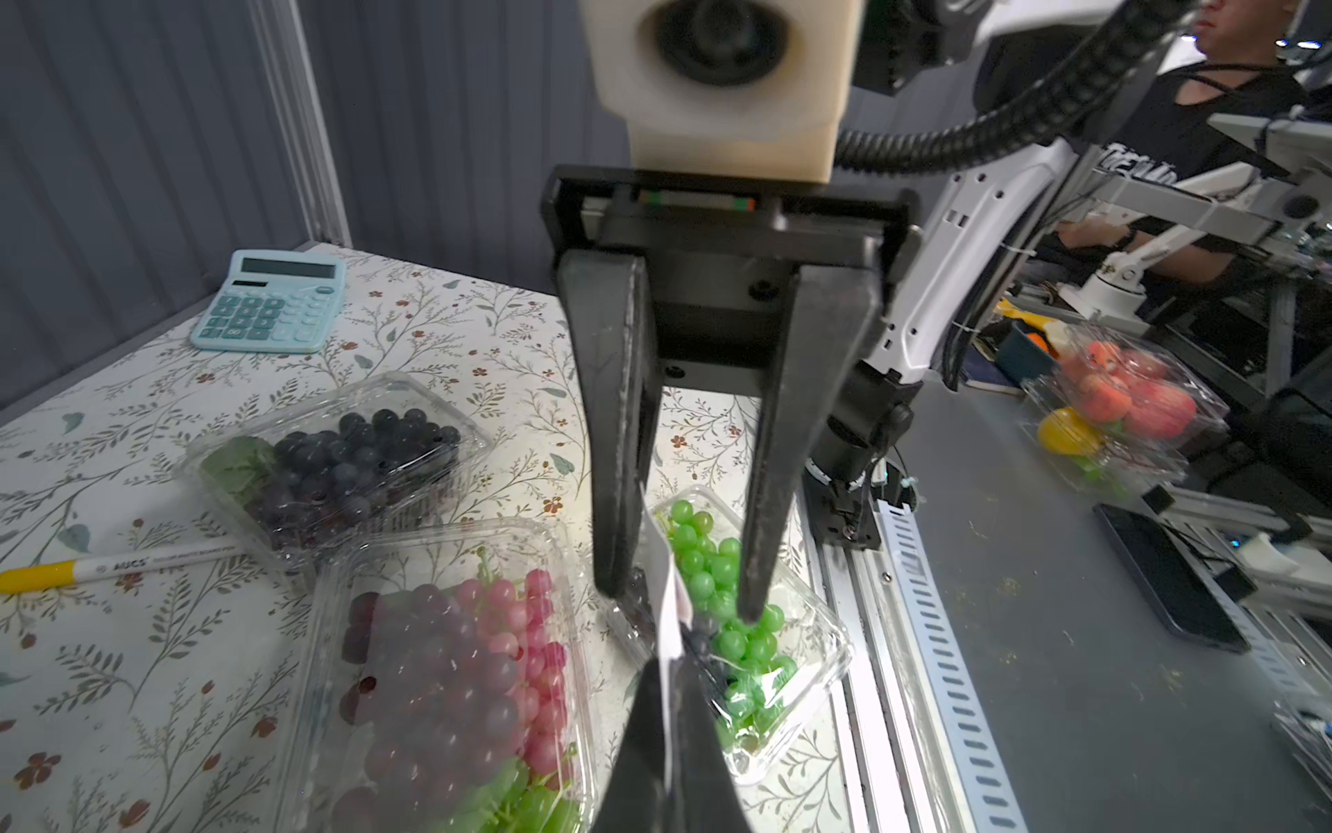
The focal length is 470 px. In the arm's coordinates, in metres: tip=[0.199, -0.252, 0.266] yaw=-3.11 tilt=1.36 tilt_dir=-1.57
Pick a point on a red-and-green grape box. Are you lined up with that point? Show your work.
Red-and-green grape box: pixel (448, 663)
Where the gripper would land if lowered vertically: (666, 679)
Gap right in the picture ≈ -0.096 m
Gap up in the picture ≈ 0.083 m
Picture right, in the arm's axes = (cos(yaw), sin(yaw)) = (cos(-3.11), sin(-3.11)) = (-1.000, -0.032)
Picture up, in the arm's axes = (-sin(yaw), cos(yaw)) = (0.032, -1.000)
Move = gap right · picture right + gap up · picture up = -0.096 · (-1.000, -0.032) + 0.083 · (0.032, -1.000) = (0.099, -0.080) m
Target = tip + move = (0.199, -0.252) + (0.099, -0.080) = (0.298, -0.332) m
Length of the move = √(0.099² + (-0.080)²) = 0.127 m
Lined up (within 0.02 m)? 0.127 ≥ 0.02, so no
